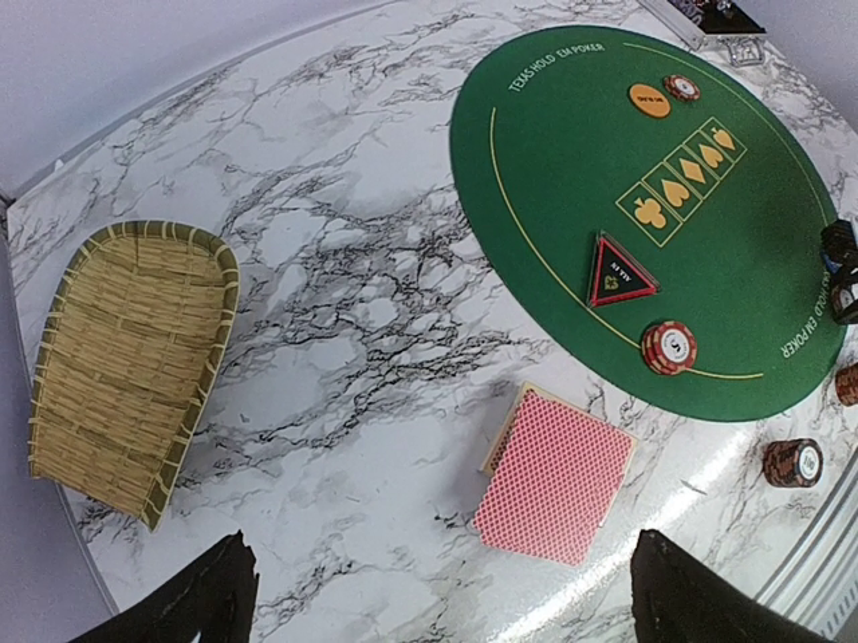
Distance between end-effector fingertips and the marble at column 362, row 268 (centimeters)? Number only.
26.1
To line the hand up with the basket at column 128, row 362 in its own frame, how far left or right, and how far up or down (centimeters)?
left by 23.3, then down by 5.3
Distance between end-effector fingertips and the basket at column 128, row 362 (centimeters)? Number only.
30.2
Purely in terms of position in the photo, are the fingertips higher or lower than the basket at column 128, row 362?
lower
